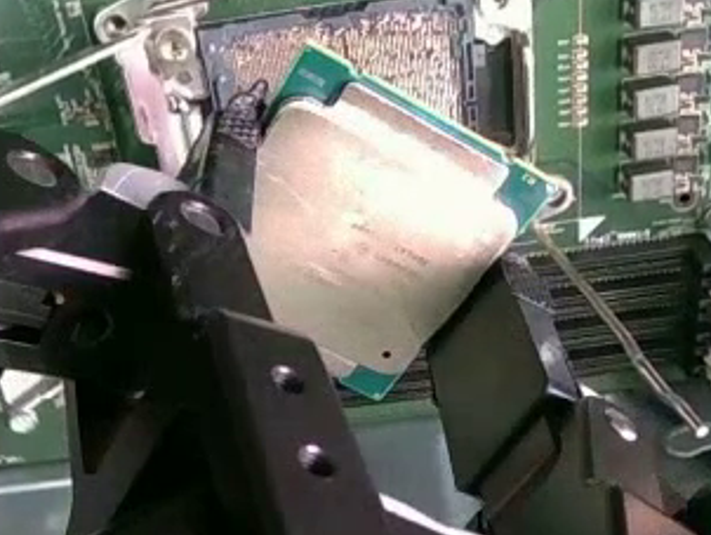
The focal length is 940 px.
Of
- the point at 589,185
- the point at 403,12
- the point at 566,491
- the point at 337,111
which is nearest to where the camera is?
the point at 566,491

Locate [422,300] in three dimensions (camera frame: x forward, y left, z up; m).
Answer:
(0.158, -0.011, -0.006)

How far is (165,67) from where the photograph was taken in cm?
20.0

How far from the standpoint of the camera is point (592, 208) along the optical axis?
23.1 centimetres

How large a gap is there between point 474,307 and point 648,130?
0.275 feet

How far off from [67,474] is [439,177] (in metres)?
0.167

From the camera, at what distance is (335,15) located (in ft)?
0.656

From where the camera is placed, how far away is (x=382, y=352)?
165 mm

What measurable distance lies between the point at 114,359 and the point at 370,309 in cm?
5.8

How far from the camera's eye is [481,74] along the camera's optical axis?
211 millimetres

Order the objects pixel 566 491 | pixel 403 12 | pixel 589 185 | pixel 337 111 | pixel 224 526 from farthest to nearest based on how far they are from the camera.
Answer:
1. pixel 589 185
2. pixel 403 12
3. pixel 337 111
4. pixel 566 491
5. pixel 224 526

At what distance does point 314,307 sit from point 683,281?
0.121m

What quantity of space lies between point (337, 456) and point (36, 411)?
0.190 m

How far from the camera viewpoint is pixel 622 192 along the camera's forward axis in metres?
0.229

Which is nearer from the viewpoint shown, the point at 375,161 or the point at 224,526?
the point at 224,526

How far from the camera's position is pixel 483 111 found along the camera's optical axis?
0.708ft

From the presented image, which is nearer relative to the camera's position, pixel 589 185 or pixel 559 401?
pixel 559 401

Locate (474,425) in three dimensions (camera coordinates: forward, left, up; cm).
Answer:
(14.4, -1.8, -2.4)

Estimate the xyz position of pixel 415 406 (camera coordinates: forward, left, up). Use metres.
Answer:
(0.257, -0.016, -0.038)

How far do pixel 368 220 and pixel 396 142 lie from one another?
1.3 centimetres

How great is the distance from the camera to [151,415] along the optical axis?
97mm

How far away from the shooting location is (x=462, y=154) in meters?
0.150

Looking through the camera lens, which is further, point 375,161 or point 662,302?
point 662,302
